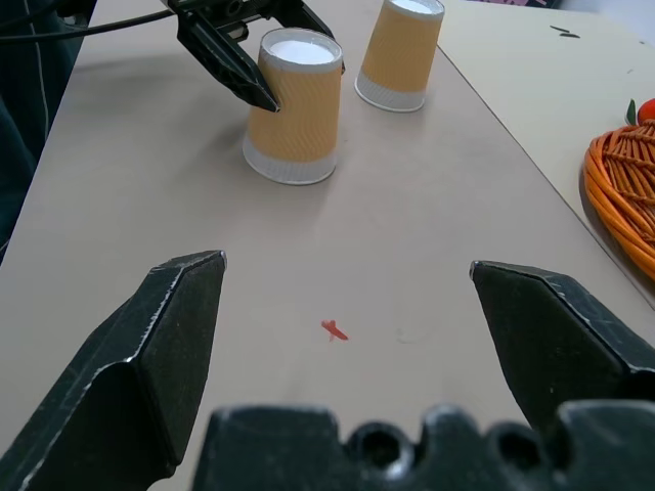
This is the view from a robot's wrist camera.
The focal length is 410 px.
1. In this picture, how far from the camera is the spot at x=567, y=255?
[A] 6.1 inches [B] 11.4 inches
B
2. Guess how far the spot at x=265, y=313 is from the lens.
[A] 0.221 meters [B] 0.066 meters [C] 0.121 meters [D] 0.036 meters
A
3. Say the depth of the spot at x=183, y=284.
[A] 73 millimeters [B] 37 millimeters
A
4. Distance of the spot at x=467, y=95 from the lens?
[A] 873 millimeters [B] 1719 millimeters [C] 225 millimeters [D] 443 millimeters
D
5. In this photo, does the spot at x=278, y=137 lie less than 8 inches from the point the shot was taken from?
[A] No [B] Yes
A
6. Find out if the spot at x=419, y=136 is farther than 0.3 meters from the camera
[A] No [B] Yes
B
